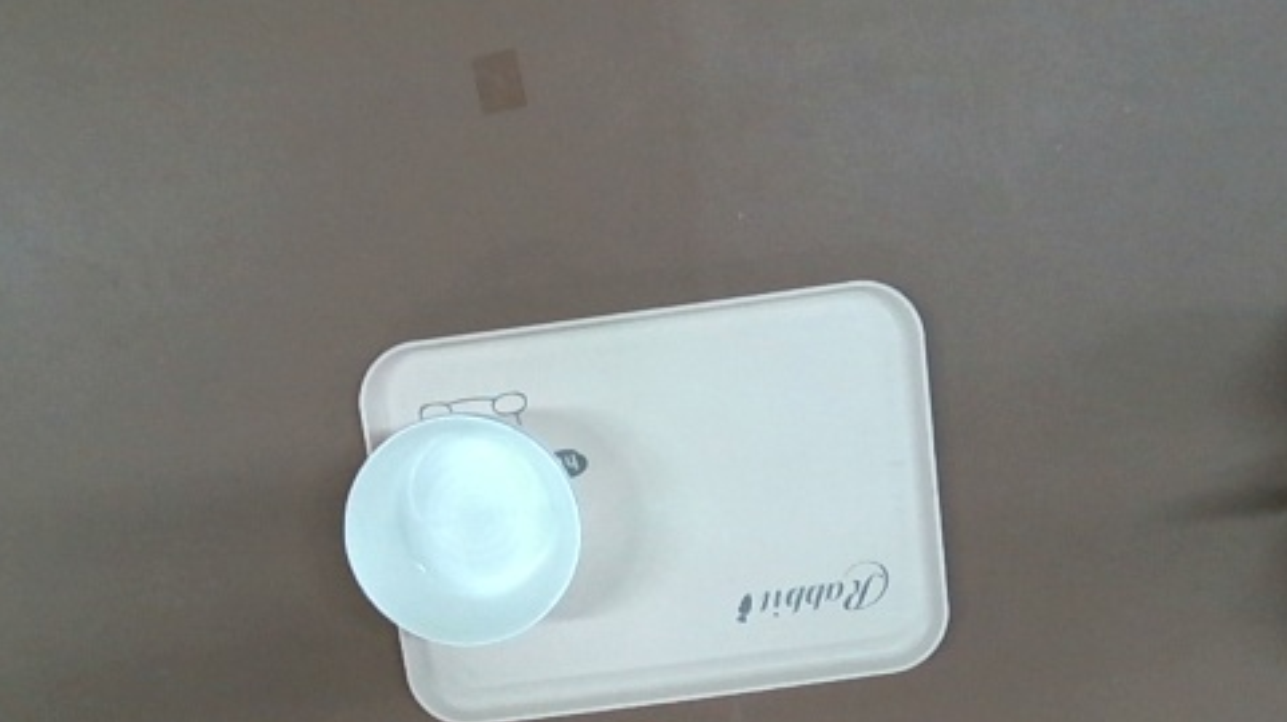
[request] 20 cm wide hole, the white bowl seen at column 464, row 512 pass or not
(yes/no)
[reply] Yes.
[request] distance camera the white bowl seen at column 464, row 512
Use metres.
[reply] 0.562 m.
